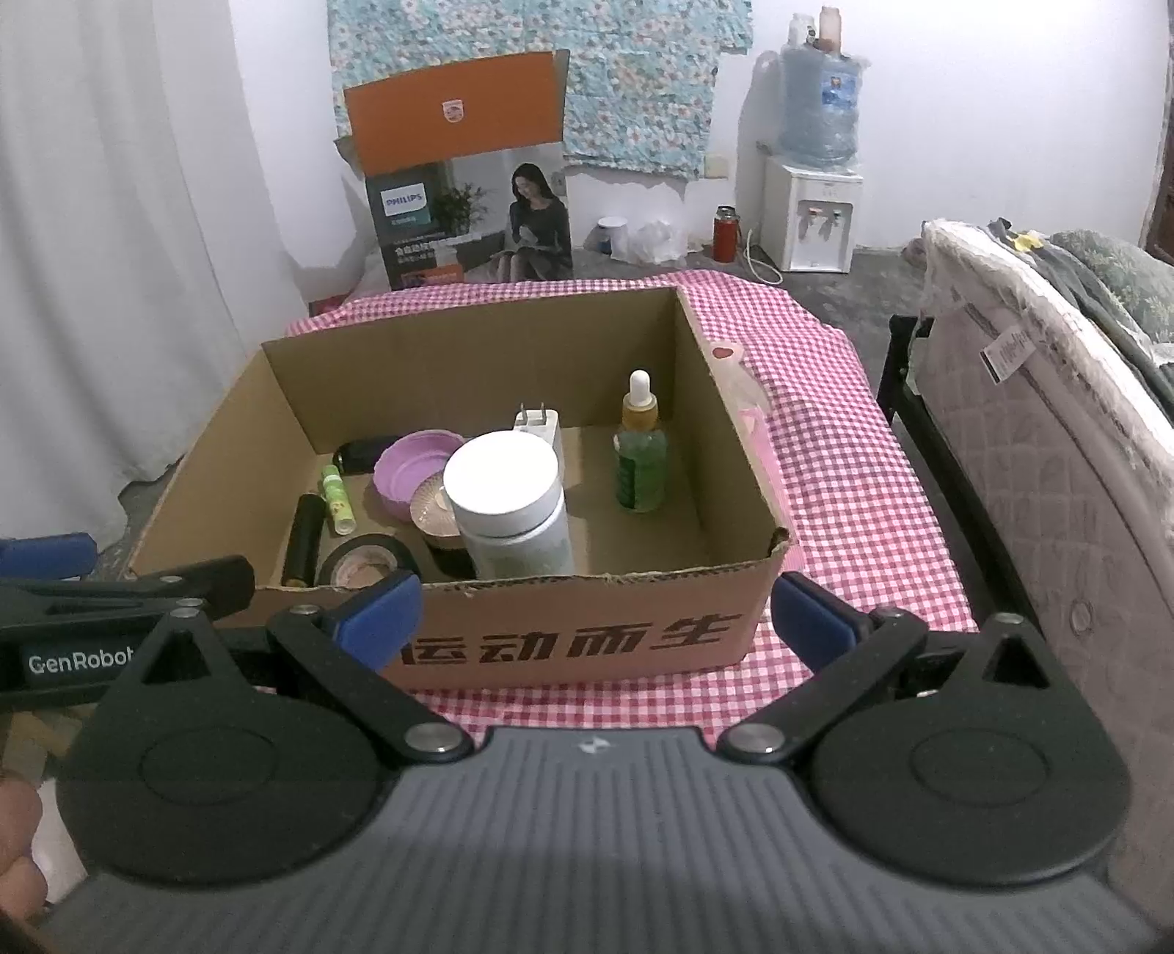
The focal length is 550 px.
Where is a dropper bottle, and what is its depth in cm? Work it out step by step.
Location: (642, 445)
Edges: (613, 441), (666, 441)
Size in the image = 666 - 613 = 53 px
True size: about 3.2 cm
Depth = focal length * true size / size in the image = 550 * 3.2 / 53 = 33.2 cm
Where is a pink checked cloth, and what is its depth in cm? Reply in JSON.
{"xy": [866, 525], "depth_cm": 34.1}
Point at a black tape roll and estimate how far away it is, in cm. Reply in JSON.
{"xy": [360, 561], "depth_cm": 33.1}
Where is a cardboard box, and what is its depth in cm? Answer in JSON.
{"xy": [442, 140], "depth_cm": 100.5}
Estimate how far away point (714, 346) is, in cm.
48.7
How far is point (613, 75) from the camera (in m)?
1.477
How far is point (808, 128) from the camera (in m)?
1.397
